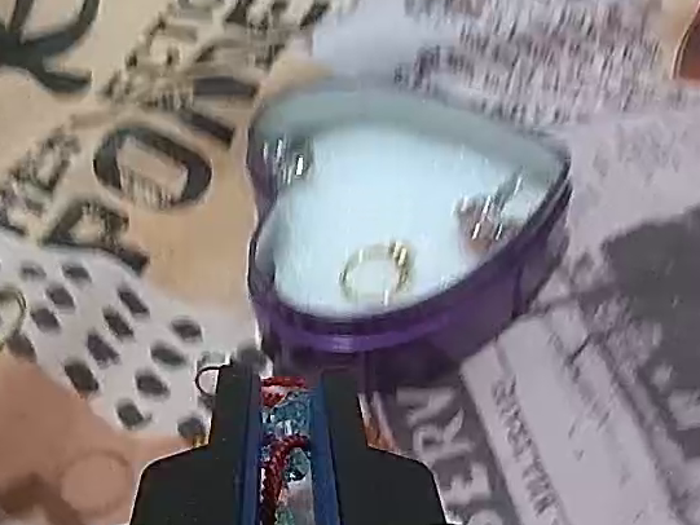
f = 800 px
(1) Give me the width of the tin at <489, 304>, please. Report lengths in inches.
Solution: 3.3 inches.
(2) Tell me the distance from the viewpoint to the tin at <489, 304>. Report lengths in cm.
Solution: 21.0 centimetres.
